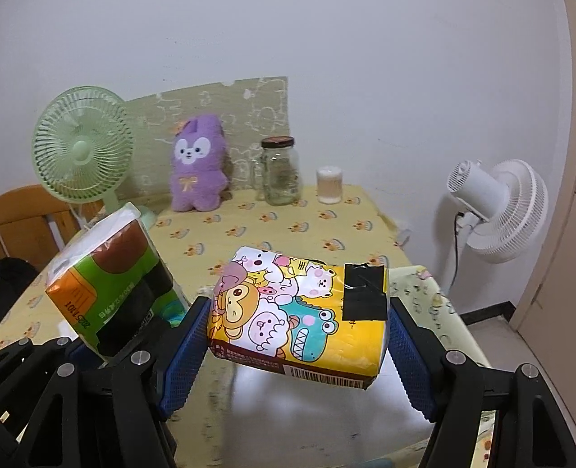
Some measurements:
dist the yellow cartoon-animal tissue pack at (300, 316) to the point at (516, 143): 37.9 in
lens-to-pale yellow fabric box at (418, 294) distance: 8.6 in
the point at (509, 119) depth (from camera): 23.7 in
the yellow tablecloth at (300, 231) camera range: 19.4 in
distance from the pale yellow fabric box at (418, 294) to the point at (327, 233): 10.6 in
